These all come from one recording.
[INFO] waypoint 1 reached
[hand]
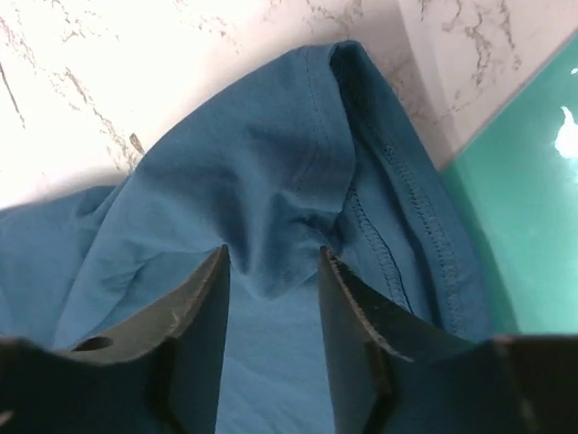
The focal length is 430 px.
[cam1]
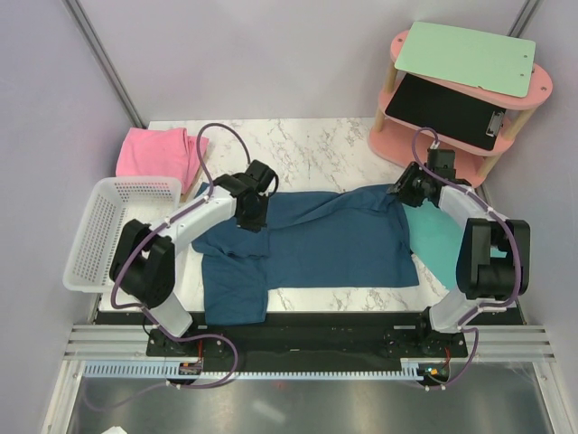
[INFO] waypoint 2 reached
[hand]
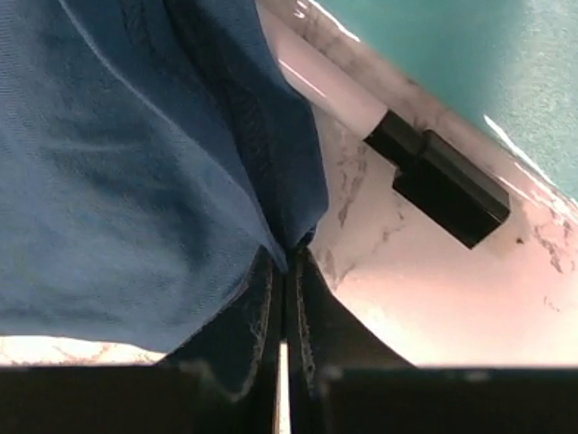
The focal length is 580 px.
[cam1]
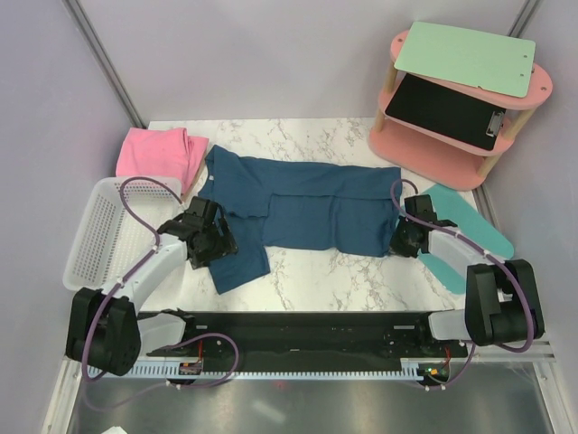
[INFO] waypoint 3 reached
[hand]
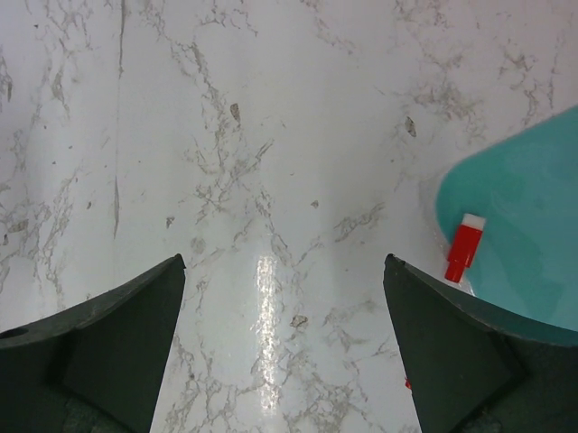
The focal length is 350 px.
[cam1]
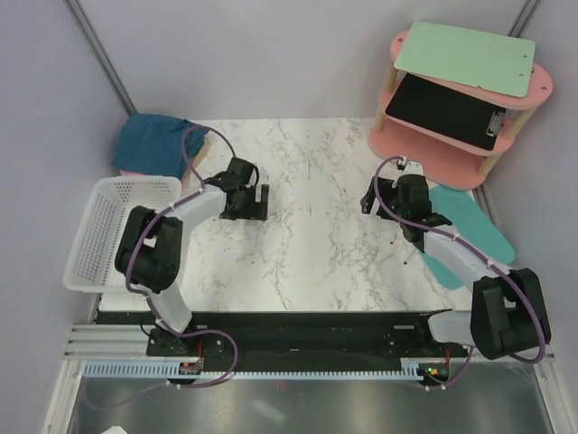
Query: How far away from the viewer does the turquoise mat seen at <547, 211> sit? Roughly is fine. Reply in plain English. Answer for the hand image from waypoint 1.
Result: It's 17 cm away.
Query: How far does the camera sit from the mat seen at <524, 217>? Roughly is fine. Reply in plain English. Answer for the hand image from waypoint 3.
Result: The depth is 21 cm.
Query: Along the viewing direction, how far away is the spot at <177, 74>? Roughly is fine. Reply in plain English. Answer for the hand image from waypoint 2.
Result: Its depth is about 12 cm.
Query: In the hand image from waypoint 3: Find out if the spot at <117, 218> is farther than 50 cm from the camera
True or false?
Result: false
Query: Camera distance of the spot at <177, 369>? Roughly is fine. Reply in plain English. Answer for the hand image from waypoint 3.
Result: That's 27 cm.
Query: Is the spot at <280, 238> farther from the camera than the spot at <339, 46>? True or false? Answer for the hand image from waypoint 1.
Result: true
